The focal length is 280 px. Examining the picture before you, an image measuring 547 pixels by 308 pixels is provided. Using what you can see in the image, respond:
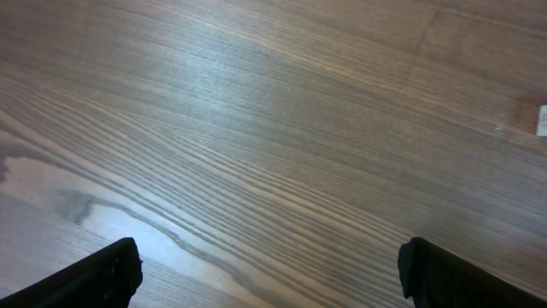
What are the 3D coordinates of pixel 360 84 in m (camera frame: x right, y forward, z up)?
(0.092, 0.296, 0.075)

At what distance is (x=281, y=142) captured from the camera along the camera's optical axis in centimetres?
30.7

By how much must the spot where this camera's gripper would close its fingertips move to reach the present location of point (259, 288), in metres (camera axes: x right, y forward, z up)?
(-0.016, 0.219, -0.118)

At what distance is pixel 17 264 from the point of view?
0.351 meters

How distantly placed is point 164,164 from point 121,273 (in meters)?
0.253

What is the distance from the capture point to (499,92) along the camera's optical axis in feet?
0.918

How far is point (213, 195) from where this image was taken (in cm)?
31.8

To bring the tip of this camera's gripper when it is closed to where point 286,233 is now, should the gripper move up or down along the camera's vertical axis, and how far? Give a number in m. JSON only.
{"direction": "down", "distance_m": 0.053}

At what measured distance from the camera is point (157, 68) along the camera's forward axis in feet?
1.057

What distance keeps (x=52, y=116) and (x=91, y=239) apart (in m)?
0.160

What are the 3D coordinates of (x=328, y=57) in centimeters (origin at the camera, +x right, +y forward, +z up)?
(5.8, 29.9, 10.5)

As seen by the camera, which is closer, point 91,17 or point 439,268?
point 439,268

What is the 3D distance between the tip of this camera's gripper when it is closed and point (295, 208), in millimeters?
214

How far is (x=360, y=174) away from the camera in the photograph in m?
0.298

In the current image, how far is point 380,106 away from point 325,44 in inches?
3.51

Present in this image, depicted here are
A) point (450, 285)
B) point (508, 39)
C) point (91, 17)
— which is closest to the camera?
point (450, 285)

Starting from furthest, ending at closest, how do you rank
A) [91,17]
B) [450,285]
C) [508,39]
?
[91,17], [508,39], [450,285]

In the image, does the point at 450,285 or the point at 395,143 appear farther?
the point at 395,143

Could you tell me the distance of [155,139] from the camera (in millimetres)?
324

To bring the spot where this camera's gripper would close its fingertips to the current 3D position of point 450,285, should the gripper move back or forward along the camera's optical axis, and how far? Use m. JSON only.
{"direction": "back", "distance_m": 0.021}

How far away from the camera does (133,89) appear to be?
326 mm

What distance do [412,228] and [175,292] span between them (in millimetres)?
279

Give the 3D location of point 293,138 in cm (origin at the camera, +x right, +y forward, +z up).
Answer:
(2.1, 30.5, 1.8)

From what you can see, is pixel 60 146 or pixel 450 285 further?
pixel 60 146

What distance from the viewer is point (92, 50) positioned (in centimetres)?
33.2

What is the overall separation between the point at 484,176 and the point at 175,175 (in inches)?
13.13

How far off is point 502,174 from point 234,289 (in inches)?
12.29
